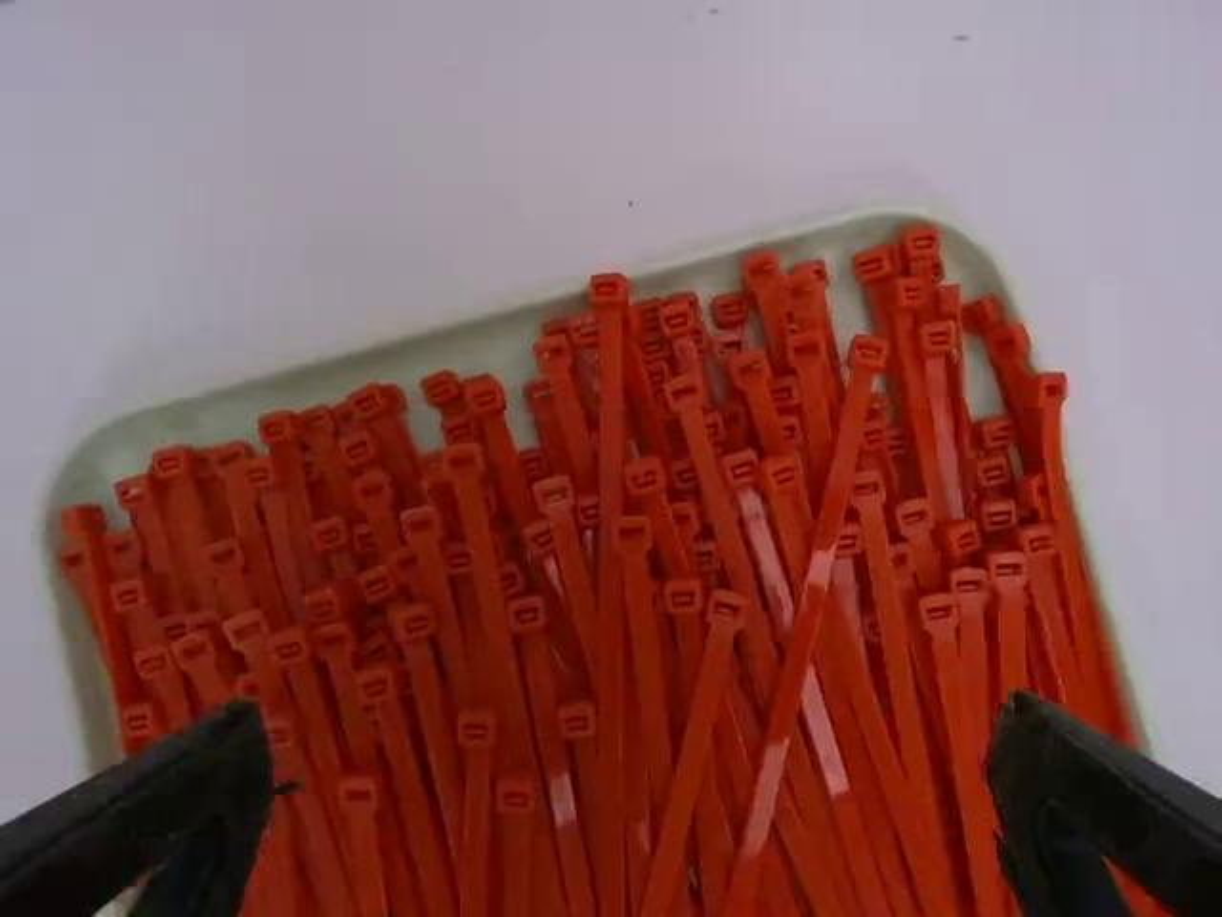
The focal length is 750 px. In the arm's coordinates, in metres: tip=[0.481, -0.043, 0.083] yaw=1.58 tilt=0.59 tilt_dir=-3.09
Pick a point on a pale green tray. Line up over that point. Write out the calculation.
Pale green tray: pixel (231, 409)
Spot straight below the gripper: (641, 656)
Gap right in the picture ≈ -0.109 m
Gap up in the picture ≈ 0.064 m
Picture right, in the arm's axes = (cos(yaw), sin(yaw)) = (cos(1.58), sin(1.58)) = (-0.009, 1.000)
Picture up, in the arm's axes = (-sin(yaw), cos(yaw)) = (-1.000, -0.009)
Move = gap right × picture right + gap up × picture up = -0.109 × (-0.009, 1.000) + 0.064 × (-1.000, -0.009) = (-0.063, -0.110) m
Goal = tip + move = (0.481, -0.043) + (-0.063, -0.110) = (0.418, -0.153) m
Distance to move = √((-0.063)² + (-0.110)²) = 0.127 m
Lined up to begin with (within 0.02 m)? 0.127 ≥ 0.02, so no
